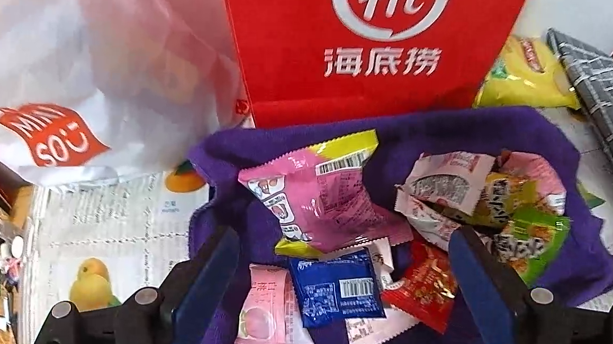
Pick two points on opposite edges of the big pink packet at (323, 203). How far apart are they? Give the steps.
Actual span ≈ 7.7 cm
Endpoints: (303, 148), (340, 249)
Span in the image = √((340 − 303)² + (249 − 148)²) = 108 px
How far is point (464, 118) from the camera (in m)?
0.300
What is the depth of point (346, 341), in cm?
20.4
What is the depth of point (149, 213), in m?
0.253
